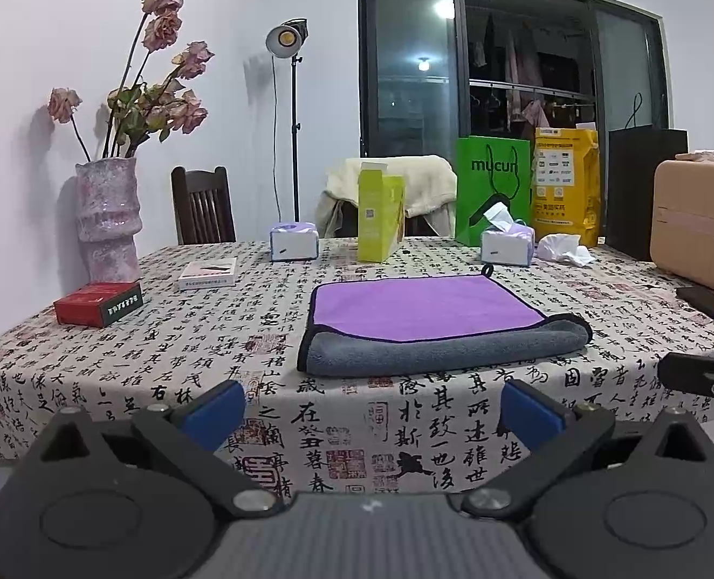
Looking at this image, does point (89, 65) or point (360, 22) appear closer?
point (89, 65)

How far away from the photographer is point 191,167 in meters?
1.264

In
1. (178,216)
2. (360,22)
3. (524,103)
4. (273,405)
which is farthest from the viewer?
(524,103)

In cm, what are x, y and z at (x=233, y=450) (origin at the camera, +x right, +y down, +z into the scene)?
(-11.8, 15.2, 34.6)

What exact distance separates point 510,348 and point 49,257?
75.4 cm

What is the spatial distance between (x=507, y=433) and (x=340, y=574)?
34.7 centimetres

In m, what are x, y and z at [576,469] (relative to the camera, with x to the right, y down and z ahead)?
(0.044, 0.037, 0.067)

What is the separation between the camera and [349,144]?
7.349 feet

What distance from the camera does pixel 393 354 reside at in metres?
0.356

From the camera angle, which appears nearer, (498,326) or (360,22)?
(498,326)

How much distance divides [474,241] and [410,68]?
5.982ft

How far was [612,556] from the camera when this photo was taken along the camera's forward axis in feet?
0.126

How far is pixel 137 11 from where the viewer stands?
0.748 m

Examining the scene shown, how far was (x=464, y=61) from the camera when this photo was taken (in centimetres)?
218.8

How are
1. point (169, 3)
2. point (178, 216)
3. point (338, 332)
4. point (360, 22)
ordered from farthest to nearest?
point (360, 22)
point (178, 216)
point (169, 3)
point (338, 332)

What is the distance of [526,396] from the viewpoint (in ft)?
0.385

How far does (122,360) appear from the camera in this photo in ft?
1.263

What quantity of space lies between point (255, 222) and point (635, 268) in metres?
1.737

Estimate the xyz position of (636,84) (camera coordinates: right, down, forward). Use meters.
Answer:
(2.088, -1.548, 2.189)

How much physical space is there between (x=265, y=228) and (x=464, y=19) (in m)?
1.833

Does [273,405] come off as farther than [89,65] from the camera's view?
No

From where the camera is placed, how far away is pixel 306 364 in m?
0.346

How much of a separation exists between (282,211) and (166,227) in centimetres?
109.8
